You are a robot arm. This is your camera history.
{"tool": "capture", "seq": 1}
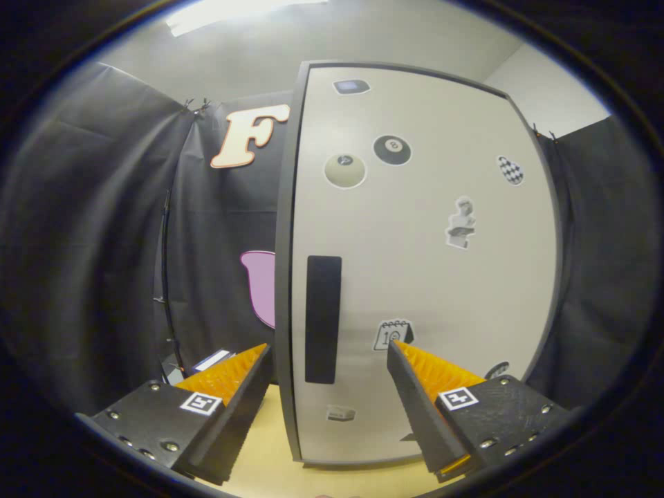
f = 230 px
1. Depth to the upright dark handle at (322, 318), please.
about 8.3in
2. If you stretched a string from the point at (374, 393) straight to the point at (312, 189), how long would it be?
about 10.6in
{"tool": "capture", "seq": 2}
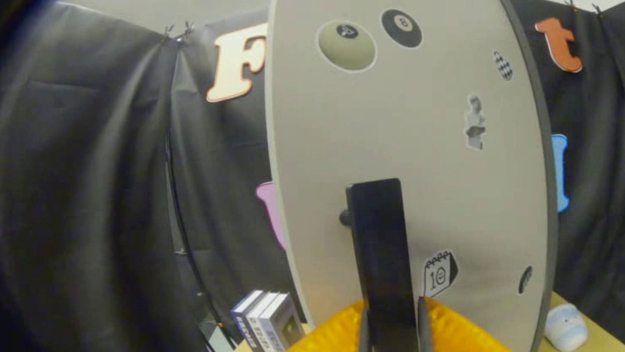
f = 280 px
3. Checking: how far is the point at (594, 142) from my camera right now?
about 22.6in
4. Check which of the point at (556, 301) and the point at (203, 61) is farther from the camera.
the point at (203, 61)
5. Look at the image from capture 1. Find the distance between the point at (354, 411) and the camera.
about 8.4in
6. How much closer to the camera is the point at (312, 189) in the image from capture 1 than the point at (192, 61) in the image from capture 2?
28.4in
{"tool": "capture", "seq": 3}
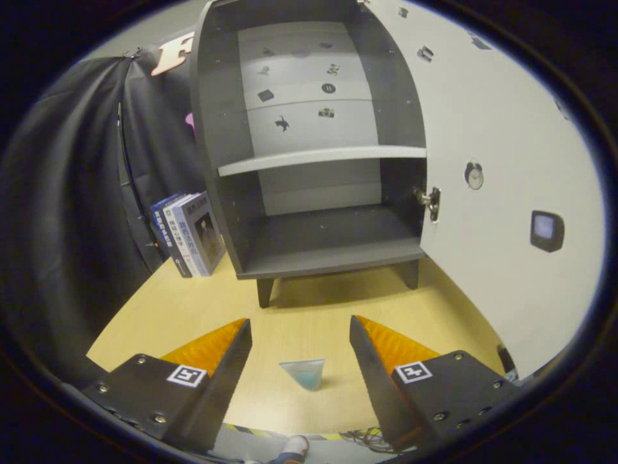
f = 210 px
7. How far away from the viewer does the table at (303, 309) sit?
about 16.6in
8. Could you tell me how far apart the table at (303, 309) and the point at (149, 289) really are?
about 21.4in
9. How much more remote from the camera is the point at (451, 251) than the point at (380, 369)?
about 7.2in
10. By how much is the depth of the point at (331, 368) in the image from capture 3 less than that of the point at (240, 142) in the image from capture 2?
23.5in
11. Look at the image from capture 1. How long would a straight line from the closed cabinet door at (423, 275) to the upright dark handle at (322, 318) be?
about 4.3in
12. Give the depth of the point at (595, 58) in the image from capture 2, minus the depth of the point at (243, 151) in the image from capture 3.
4.3in
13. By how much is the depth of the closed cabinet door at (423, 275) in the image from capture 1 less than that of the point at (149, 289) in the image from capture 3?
13.0in
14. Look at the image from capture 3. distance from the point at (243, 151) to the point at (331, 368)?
about 20.6in
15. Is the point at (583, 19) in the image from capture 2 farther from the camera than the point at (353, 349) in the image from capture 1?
yep
